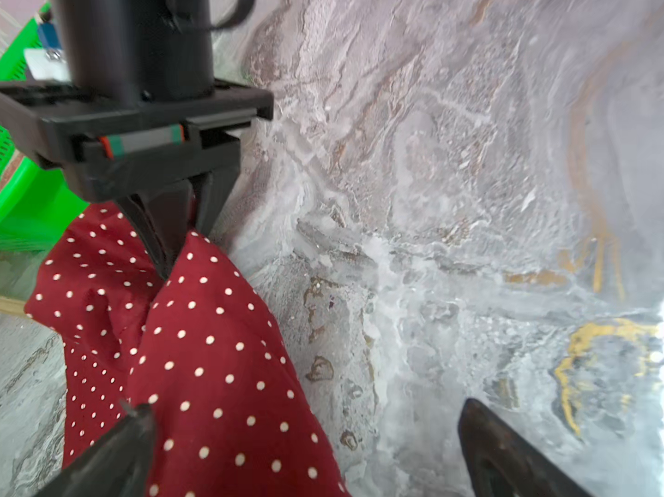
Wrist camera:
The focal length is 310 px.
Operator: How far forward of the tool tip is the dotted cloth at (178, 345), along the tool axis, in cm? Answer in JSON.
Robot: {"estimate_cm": 2.5}
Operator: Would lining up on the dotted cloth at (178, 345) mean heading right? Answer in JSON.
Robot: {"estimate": false}
